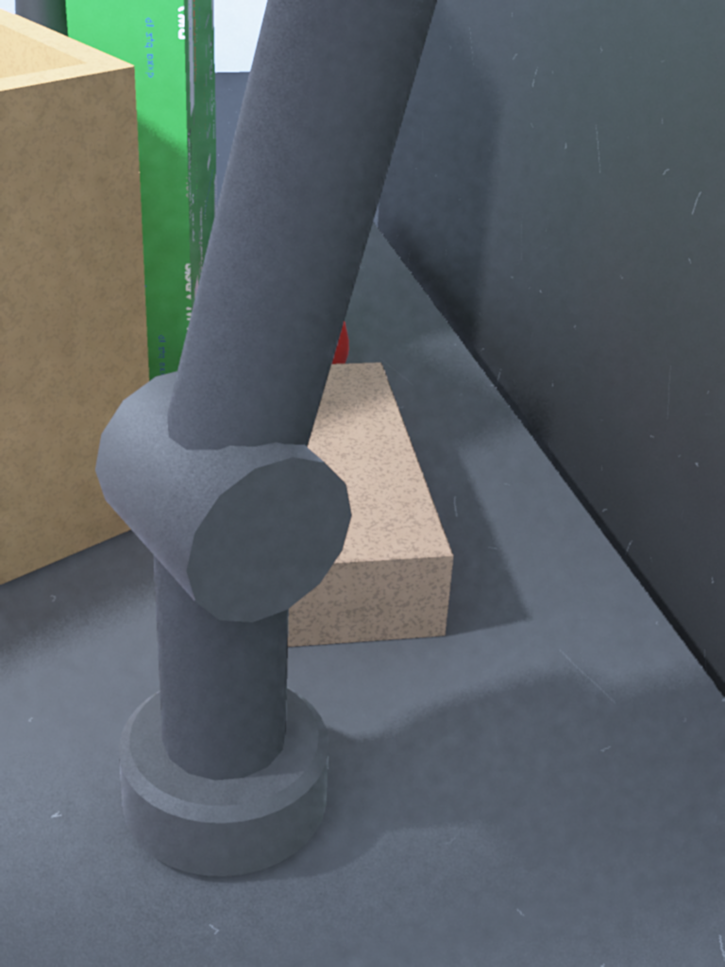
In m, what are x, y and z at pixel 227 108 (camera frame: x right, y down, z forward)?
(-0.342, -0.953, 3.352)

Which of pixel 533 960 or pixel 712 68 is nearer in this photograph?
pixel 533 960

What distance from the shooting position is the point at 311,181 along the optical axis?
35.9cm

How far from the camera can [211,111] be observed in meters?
0.820

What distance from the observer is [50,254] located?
0.538 meters

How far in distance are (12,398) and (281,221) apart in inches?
9.20

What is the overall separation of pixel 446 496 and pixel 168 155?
221 mm

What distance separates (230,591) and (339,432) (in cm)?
24.9

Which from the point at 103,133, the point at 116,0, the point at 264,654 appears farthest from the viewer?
the point at 116,0

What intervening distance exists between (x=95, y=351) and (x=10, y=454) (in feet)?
0.189

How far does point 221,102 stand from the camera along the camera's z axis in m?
3.388

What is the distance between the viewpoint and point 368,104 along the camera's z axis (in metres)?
0.354

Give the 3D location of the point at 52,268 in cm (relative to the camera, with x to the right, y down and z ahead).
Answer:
(-12.7, -8.8, 54.2)

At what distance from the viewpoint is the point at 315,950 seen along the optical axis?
0.445 metres

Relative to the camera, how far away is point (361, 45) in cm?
34.5

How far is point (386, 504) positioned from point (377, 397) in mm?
97

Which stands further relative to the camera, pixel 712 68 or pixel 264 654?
pixel 712 68

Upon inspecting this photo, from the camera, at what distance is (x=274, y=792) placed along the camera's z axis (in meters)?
0.457

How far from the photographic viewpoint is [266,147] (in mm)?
359

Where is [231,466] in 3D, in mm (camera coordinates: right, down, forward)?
(-38, -5, 385)

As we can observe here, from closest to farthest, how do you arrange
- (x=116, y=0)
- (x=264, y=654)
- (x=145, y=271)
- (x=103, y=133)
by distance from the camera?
(x=264, y=654) < (x=103, y=133) < (x=116, y=0) < (x=145, y=271)

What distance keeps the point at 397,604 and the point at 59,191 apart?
0.728 ft
